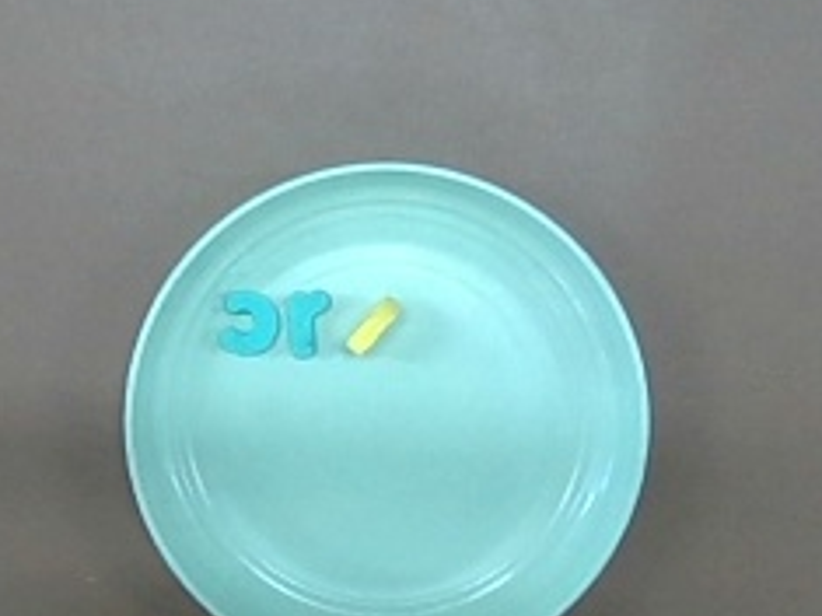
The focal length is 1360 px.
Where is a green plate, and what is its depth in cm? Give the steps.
Location: (390, 509)
Endpoints: (127, 421), (648, 421)
Apparent span = 648 − 127 = 521 px
True span ≈ 19.7 cm
Distance = focal length × true span / apparent span = 1360 × 19.7 / 521 = 51.4 cm
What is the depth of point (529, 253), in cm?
51.2
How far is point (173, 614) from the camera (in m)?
0.547
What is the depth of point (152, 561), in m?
0.546
